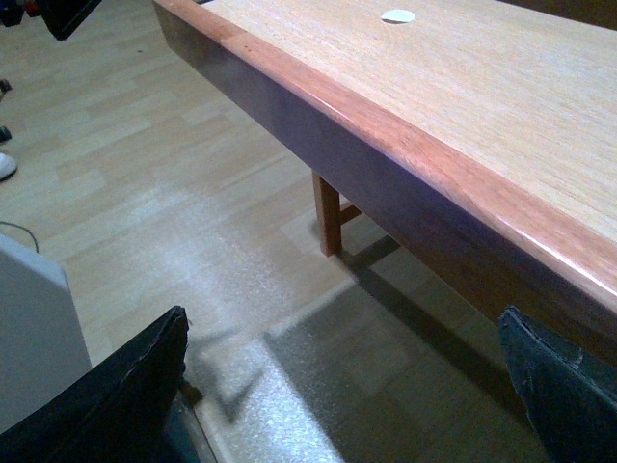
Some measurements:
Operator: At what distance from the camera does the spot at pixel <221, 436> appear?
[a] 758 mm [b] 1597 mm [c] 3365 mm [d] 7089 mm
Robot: [a] 758 mm
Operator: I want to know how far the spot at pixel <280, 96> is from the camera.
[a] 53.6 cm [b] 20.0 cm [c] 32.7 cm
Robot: [b] 20.0 cm
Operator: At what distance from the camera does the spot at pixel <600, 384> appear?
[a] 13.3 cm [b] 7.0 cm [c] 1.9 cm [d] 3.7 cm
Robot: [b] 7.0 cm
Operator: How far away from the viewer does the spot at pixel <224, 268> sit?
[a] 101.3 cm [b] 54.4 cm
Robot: [a] 101.3 cm
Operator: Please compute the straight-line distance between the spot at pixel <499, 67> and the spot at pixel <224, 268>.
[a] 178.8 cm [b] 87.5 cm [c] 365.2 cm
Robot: [b] 87.5 cm
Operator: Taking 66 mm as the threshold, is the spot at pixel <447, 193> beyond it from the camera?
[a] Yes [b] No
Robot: [a] Yes
